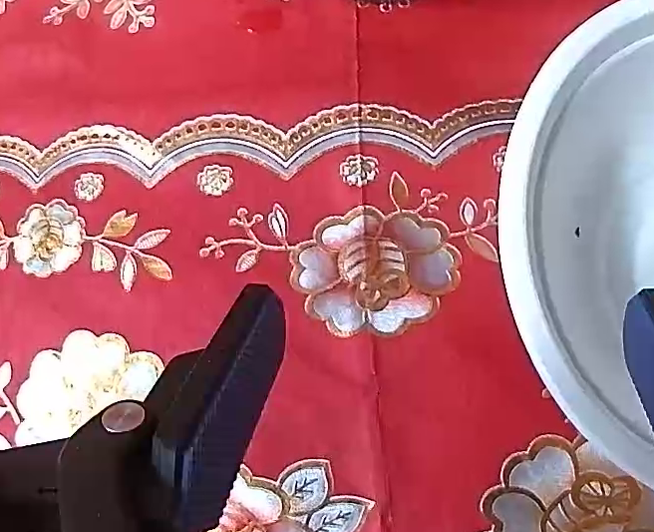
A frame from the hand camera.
The red flowered tablecloth at pixel 60,95 farther than the spot at 602,362 by? A rough figure will do. Use a full sentence.
The depth offset of the red flowered tablecloth at pixel 60,95 relative to the spot at 602,362 is 69 millimeters.
Tell me the distance between the red flowered tablecloth at pixel 60,95 and the spot at 347,201. A rough figure will do. Use a full sentence.
The spot at 347,201 lies at a distance from the red flowered tablecloth at pixel 60,95 of about 124 millimeters.
Please estimate how far the spot at 356,483 lies from the spot at 196,253. A rough figure will do. Use a full sentence.
The 3D distance between the spot at 356,483 and the spot at 196,253 comes to 88 millimeters.
From this vantage point, how far off is the spot at 403,432? A rough figure will do. Use a full sentence.
The camera sees the spot at 403,432 at a depth of 179 millimeters.
In this picture, how far from the camera is the spot at 316,406? A rough figure will do. Use a full sentence.
Measured from the camera, the spot at 316,406 is 184 millimeters away.
Is the spot at 347,201 less than 120 millimeters from the camera? Yes or no?
no
what depth is the spot at 196,253 at
A rough figure will do. Use a full sentence.
The camera sees the spot at 196,253 at a depth of 200 millimeters.
Any idea how far the spot at 403,432 is from the spot at 602,362? A rough figure will do. Use a full sentence.
distance from the spot at 403,432 to the spot at 602,362 is roughly 62 millimeters
